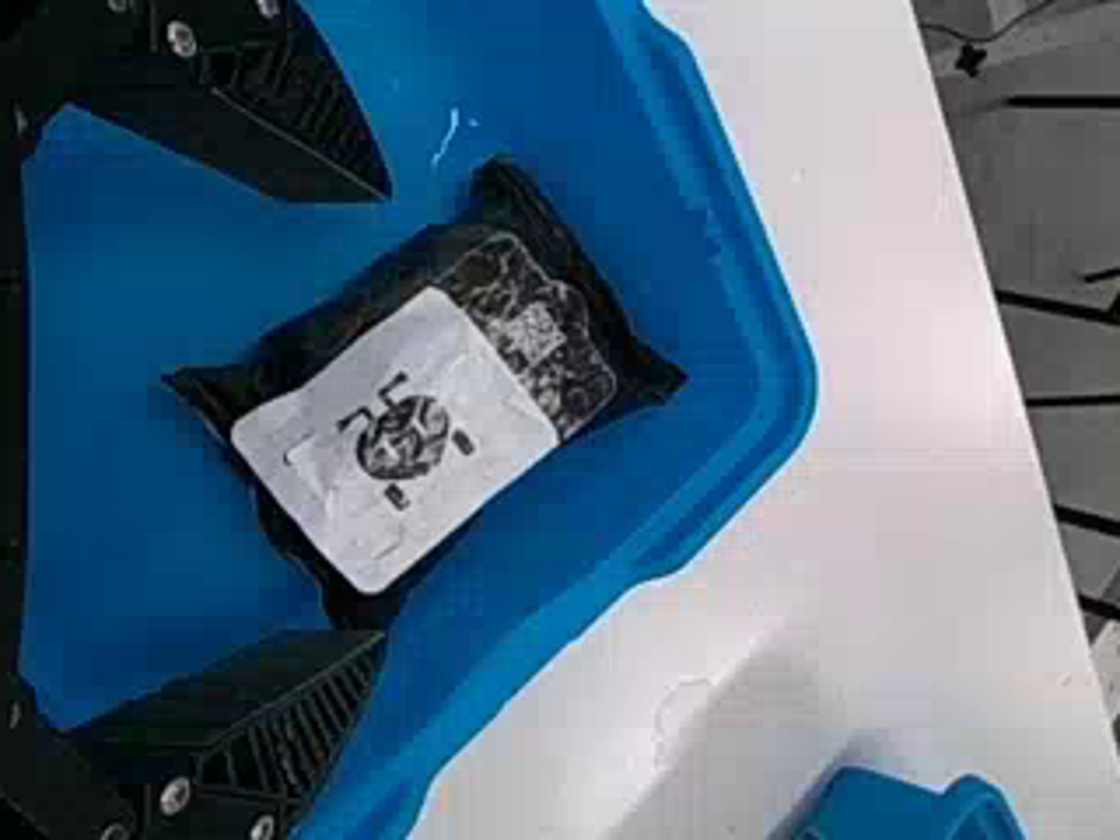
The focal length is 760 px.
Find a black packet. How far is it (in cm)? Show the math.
Location: (509, 271)
Opposite edges: (259, 515), (587, 258)
Span in pixels = √((587 − 259)² + (515 − 258)²) = 417 px
Actual span ≈ 11.3 cm
Depth = focal length × actual span / span in pixels = 760 × 11.3 / 417 = 20.6 cm
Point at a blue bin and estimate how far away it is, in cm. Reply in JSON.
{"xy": [176, 264], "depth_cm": 19.4}
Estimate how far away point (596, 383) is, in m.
0.22
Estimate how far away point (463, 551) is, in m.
0.23
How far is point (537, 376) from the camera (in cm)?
21.3
